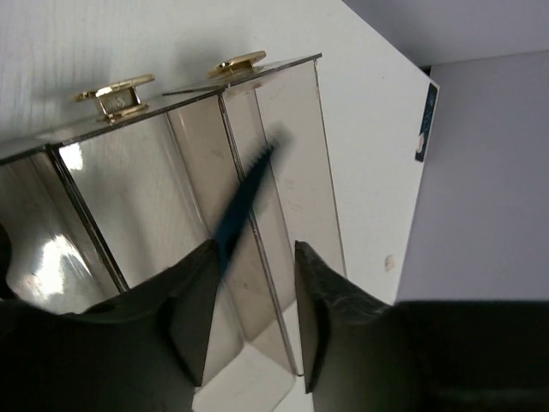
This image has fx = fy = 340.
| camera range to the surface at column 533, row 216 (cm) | 41.8 |
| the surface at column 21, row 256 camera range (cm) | 17.1 |
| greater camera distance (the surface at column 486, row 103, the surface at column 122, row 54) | surface at column 486, row 103 |
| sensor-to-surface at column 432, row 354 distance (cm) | 3.1 |
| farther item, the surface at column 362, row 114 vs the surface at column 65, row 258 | surface at column 362, row 114 |
